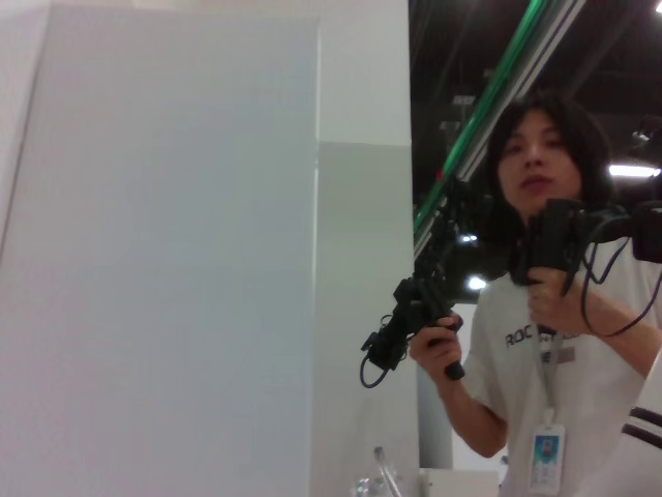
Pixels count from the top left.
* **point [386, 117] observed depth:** 215 cm.
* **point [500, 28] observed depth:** 532 cm.
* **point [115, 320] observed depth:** 77 cm.
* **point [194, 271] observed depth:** 80 cm.
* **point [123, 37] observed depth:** 87 cm.
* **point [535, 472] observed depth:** 102 cm.
